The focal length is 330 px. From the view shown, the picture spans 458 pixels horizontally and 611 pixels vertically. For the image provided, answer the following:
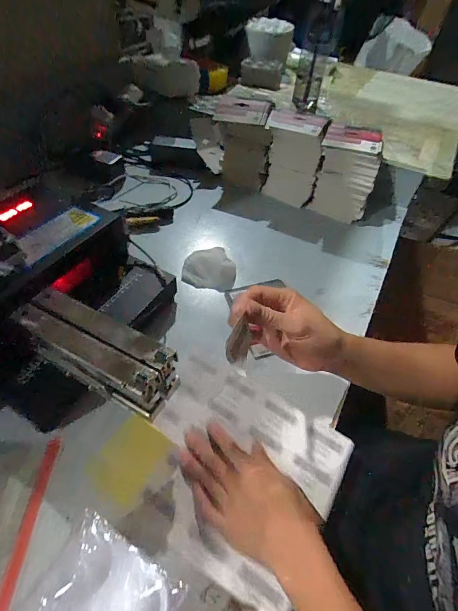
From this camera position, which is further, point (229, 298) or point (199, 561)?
point (229, 298)

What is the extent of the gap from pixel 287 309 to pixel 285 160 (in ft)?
1.553

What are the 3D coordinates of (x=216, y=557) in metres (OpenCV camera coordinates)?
(-0.013, 0.240, 0.315)

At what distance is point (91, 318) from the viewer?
1.166 ft

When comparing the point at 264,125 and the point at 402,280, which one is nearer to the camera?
the point at 264,125

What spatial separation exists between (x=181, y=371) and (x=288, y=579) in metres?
0.247

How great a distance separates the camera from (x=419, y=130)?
0.831m

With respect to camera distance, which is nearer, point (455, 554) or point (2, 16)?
point (455, 554)

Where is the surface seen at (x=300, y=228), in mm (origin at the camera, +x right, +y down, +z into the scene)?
(155, -167, 727)

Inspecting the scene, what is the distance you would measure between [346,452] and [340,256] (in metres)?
0.365

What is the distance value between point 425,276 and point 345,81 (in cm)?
72.4

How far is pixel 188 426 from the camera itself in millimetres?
388

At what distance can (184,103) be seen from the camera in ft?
2.823

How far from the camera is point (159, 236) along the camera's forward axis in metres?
0.637

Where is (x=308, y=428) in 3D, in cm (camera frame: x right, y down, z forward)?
(9.6, 15.1, 40.4)

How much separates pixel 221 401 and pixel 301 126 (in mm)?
553

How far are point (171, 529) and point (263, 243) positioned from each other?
0.479 meters

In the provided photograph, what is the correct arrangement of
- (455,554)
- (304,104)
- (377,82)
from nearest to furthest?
(455,554) < (304,104) < (377,82)

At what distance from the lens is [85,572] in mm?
224

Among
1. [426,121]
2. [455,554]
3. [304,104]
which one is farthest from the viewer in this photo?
[304,104]

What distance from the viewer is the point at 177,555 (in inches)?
12.32

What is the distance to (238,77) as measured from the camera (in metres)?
1.045

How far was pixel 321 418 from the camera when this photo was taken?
412 mm
